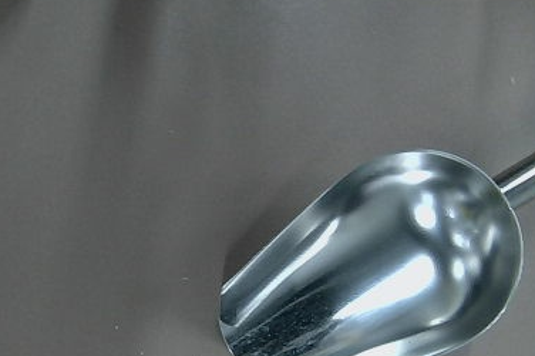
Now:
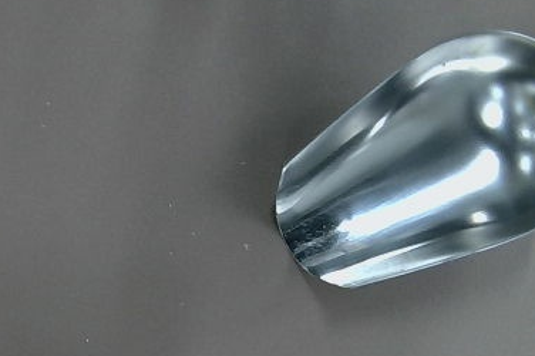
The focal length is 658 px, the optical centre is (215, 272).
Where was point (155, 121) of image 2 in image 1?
[95, 244]
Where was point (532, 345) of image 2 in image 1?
out of view
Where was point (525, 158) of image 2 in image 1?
[459, 262]
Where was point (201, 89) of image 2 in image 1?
[137, 207]
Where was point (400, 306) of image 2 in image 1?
out of view
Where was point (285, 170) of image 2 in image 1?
[227, 284]
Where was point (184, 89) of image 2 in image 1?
[120, 208]
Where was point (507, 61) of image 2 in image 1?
[433, 173]
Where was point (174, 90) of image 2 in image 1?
[110, 210]
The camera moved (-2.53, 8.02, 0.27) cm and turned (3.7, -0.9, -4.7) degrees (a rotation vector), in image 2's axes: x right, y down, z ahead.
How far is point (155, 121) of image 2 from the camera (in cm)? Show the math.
Same point in image 1: (95, 244)
Lens distortion: small
Corrected for the turn = (95, 244) rotated by (-3.7, 0.9, 4.7) degrees = (107, 277)
Parallax in y = 277 − 121 = 156 px
Pixels from centre = 277 − 272 = 5 px
Depth = (focal length × move down − pixels from centre × move ahead) ÷ parallax = (658 × 8.02 − 5 × 0.27) ÷ 156 = (5277.16 − 1.35) ÷ 156 = 5275.81 ÷ 156 = 33.8 cm
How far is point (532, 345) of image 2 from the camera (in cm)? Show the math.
Same point in image 1: out of view, so can't triangulate
Depth by eye ≈ 33.2 cm
